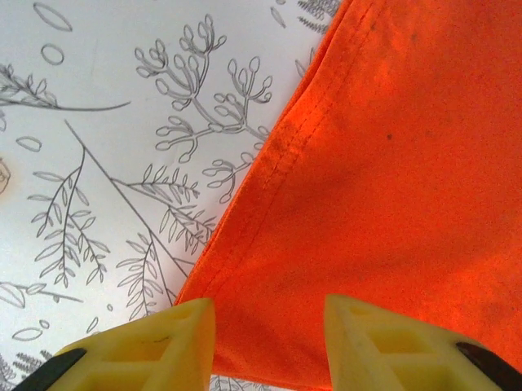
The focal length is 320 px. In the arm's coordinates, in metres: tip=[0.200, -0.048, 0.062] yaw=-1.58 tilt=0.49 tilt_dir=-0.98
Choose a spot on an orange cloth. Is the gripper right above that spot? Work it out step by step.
Orange cloth: pixel (379, 195)
Going straight down, the gripper lands at: (223, 256)
Offset right in the picture: about 0.084 m
Offset up in the picture: about 0.020 m
Picture right, in the arm's axes = (cos(yaw), sin(yaw)) = (cos(-1.58), sin(-1.58)) = (-0.009, -1.000)
Picture up, in the arm's axes = (-sin(yaw), cos(yaw)) = (1.000, -0.009)
Move = offset right * picture right + offset up * picture up = 0.084 * (-0.009, -1.000) + 0.020 * (1.000, -0.009) = (0.019, -0.084) m
New position = tip + move = (0.200, -0.048) + (0.019, -0.084) = (0.219, -0.132) m
Length of the move = sqrt(0.019^2 + (-0.084)^2) = 0.086 m
Lined up (within 0.02 m)? 0.086 >= 0.02, so no
